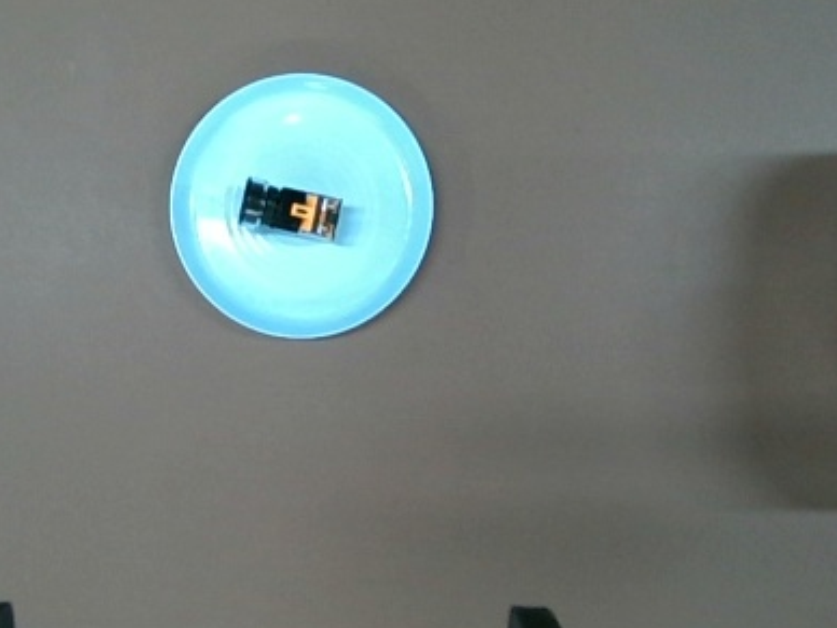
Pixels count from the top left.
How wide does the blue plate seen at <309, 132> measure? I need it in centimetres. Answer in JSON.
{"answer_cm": 18.5}
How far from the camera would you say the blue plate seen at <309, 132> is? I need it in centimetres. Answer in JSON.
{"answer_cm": 59.4}
